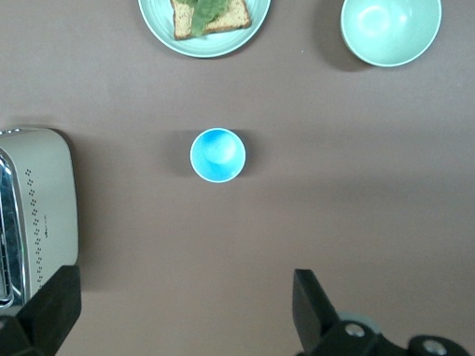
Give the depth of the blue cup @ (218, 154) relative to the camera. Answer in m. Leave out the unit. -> 0.583
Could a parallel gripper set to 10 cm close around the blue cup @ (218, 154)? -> Yes
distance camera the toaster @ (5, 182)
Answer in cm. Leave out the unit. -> 42.7
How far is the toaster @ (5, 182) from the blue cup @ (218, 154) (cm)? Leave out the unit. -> 30.3
